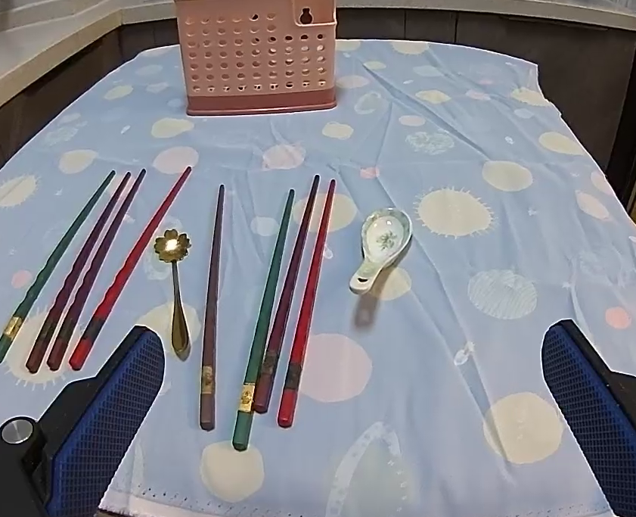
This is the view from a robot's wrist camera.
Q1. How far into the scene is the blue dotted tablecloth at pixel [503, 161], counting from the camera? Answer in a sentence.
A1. The blue dotted tablecloth at pixel [503, 161] lies at roughly 435 mm from the camera.

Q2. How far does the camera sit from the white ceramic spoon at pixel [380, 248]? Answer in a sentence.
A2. The white ceramic spoon at pixel [380, 248] is at a depth of 345 mm.

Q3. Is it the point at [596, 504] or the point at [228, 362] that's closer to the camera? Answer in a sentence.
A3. Of the two, the point at [596, 504] and the point at [228, 362], the one nearest the camera is the point at [596, 504].

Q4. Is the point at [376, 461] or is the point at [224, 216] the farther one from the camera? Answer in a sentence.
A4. Of the point at [376, 461] and the point at [224, 216], the one farther from the camera is the point at [224, 216].

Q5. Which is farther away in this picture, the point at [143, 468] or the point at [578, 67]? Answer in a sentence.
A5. When the point at [143, 468] and the point at [578, 67] are compared by camera distance, the farther is the point at [578, 67].

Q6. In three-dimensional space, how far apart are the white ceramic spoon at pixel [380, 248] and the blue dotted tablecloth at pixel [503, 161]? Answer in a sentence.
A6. The direct distance between the white ceramic spoon at pixel [380, 248] and the blue dotted tablecloth at pixel [503, 161] works out to 186 mm.

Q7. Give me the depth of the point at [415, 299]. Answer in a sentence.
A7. The depth of the point at [415, 299] is 307 mm.

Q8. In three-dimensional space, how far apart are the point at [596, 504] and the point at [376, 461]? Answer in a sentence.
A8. Measured in 3D, the distance from the point at [596, 504] to the point at [376, 461] is 121 mm.

